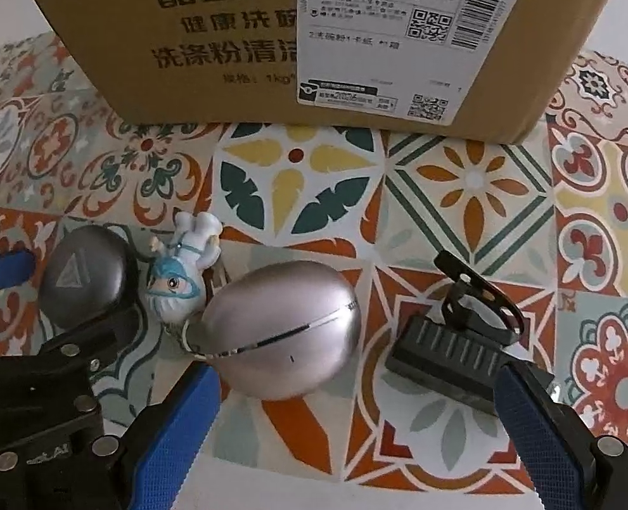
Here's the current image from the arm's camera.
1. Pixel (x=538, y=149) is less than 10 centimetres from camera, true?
nope
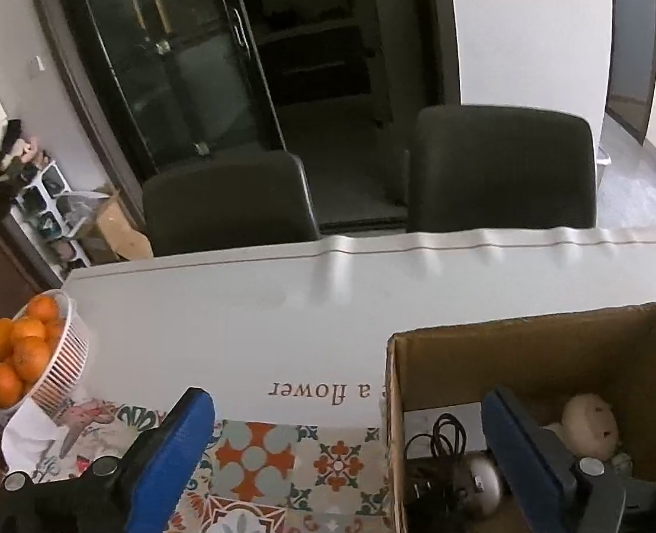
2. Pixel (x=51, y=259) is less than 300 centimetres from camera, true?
yep
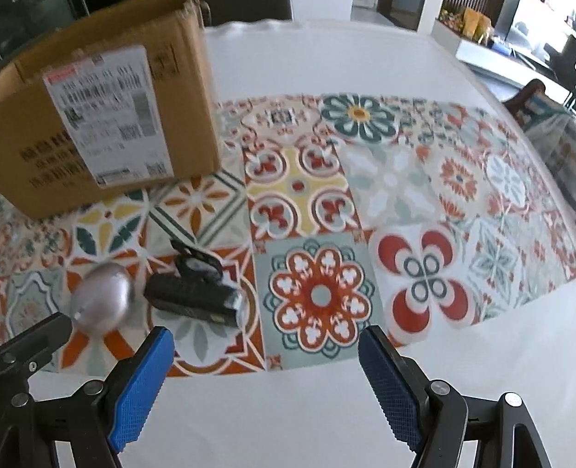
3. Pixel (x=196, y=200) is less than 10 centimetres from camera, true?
nope
